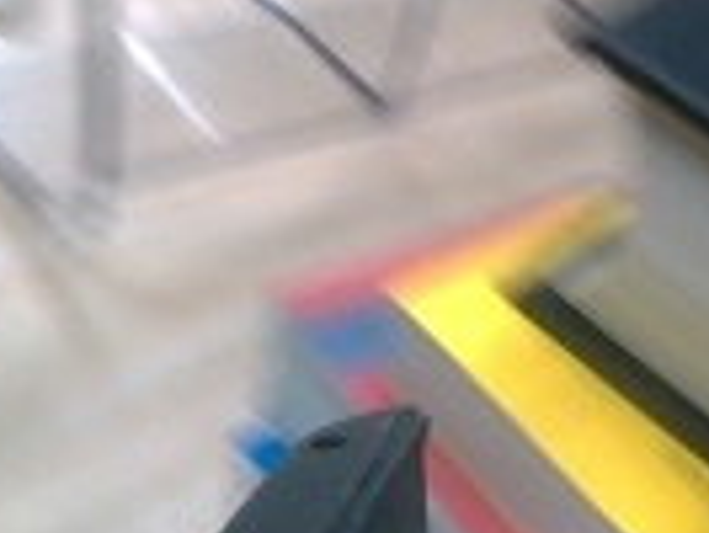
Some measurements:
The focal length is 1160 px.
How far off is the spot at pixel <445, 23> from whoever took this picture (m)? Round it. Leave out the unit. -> 0.30
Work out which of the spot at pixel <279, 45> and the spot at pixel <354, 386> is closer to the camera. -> spot at pixel <354, 386>
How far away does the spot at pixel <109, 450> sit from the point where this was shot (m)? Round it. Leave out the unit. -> 0.20
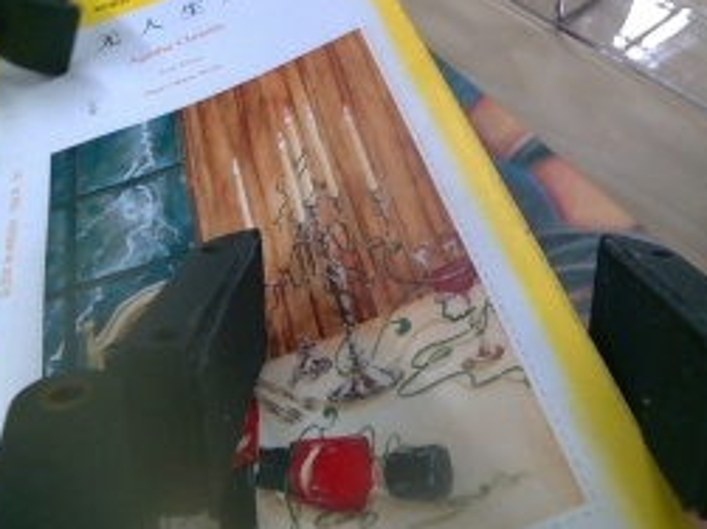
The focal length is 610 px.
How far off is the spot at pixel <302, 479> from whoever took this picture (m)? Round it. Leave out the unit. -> 0.08
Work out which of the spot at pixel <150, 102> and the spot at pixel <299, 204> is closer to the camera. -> spot at pixel <299, 204>
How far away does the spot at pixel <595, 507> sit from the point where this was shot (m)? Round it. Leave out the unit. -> 0.07
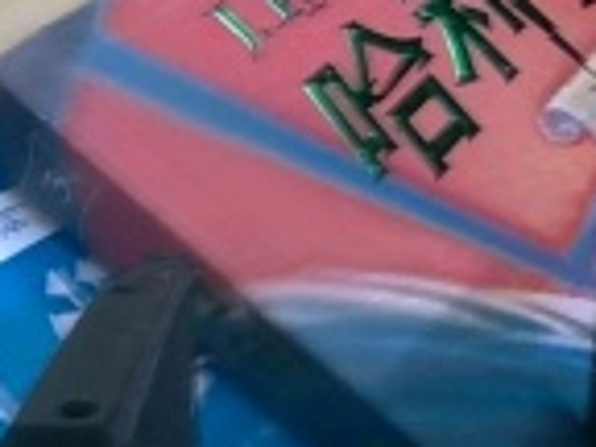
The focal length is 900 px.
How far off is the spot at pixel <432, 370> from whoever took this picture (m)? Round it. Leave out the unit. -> 0.10
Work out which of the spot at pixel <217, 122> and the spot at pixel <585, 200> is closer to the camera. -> spot at pixel <217, 122>
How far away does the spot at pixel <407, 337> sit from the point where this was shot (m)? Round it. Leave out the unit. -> 0.10
